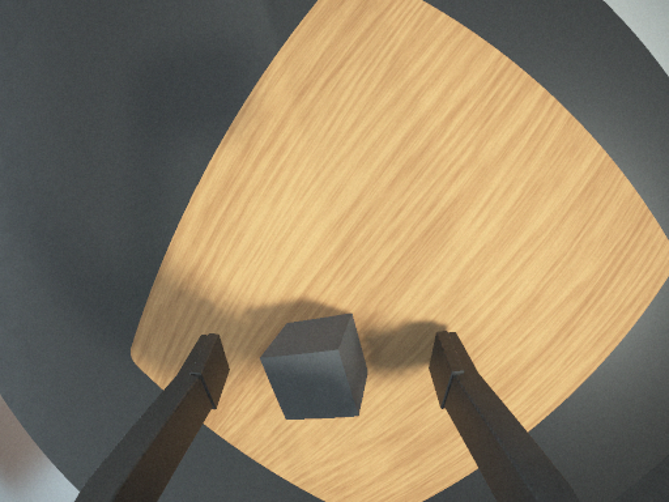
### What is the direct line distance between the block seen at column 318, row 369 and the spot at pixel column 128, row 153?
I'd say 6.5 in.

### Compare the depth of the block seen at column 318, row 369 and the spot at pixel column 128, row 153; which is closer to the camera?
The block seen at column 318, row 369, it seems.

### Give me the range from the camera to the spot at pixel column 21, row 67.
Maybe 6.7 in.

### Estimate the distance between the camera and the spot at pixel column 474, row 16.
4.3 in from the camera.

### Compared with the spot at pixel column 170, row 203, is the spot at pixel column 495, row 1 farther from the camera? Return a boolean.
False

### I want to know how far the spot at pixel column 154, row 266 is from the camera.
It's about 6.9 in away.

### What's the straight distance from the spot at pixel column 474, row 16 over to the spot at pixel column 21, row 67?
Just about 15.3 in.

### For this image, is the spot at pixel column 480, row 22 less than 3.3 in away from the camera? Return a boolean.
False

